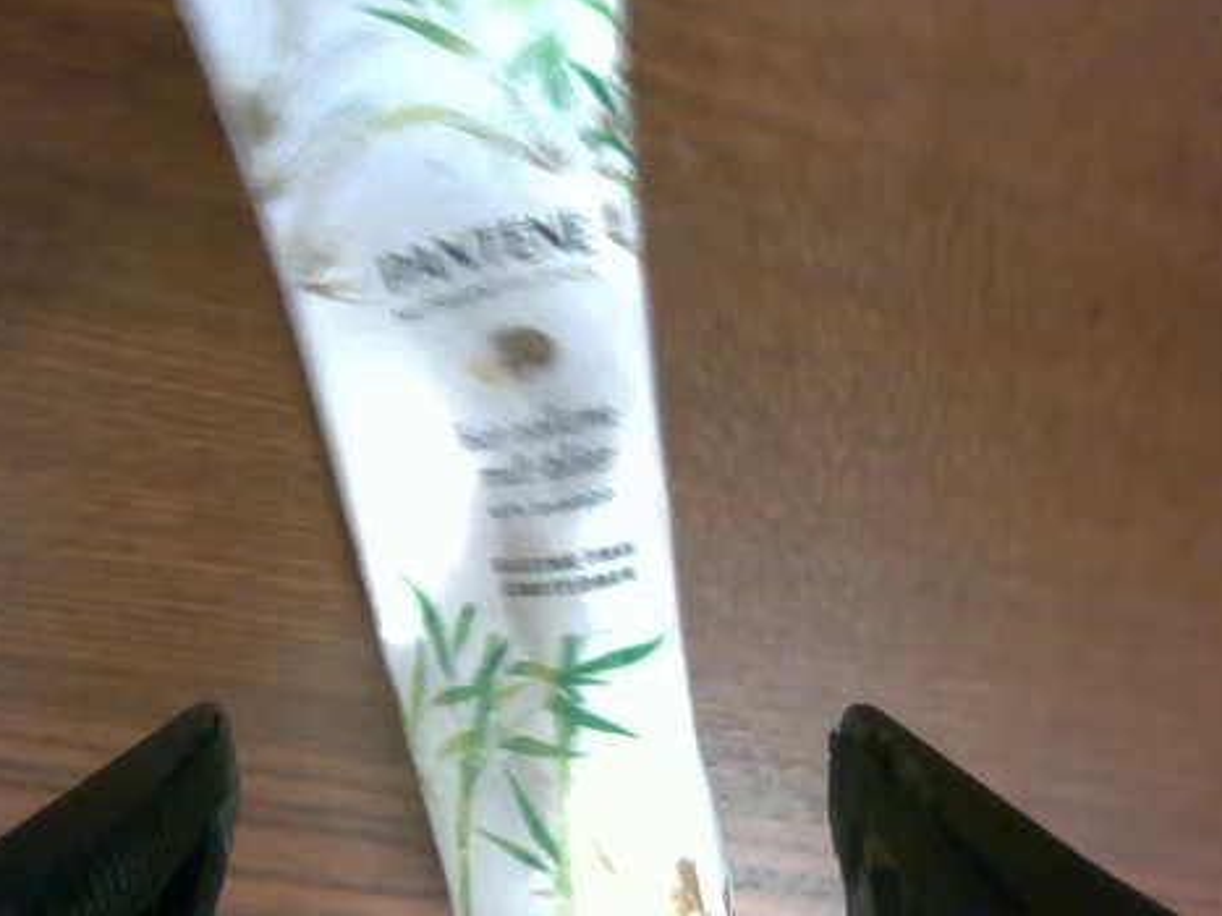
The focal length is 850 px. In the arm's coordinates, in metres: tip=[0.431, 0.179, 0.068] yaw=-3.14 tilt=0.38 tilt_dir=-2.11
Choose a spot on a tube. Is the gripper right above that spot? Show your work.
Tube: at (590, 810)
Where the gripper would land: (452, 599)
Offset right in the picture ≈ 0.026 m
Offset up in the picture ≈ -0.043 m
Picture right, in the arm's axes = (cos(yaw), sin(yaw)) = (cos(-3.14), sin(-3.14)) = (-1.000, -0.002)
Picture up, in the arm's axes = (-sin(yaw), cos(yaw)) = (0.002, -1.000)
Move = offset right × picture right + offset up × picture up = 0.026 × (-1.000, -0.002) + (-0.043) × (0.002, -1.000) = (-0.026, 0.043) m
Target = tip + move = (0.431, 0.179) + (-0.026, 0.043) = (0.405, 0.222) m
Length of the move = √((-0.026)² + 0.043²) = 0.050 m
Lined up (within 0.02 m)? 0.050 ≥ 0.02, so no
